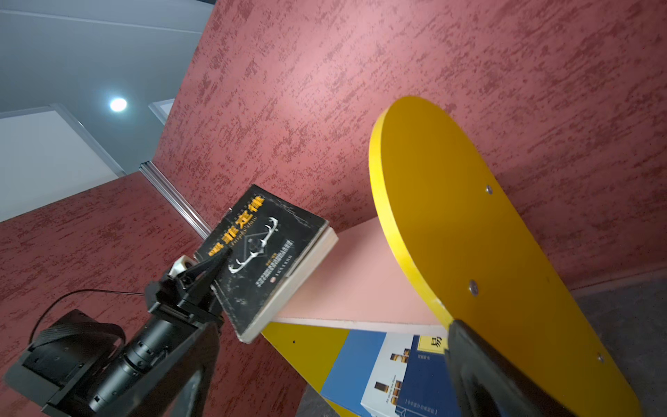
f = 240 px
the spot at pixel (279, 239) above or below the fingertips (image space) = above
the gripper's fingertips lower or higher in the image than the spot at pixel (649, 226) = lower
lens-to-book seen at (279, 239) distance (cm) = 30.4
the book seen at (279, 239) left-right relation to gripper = left
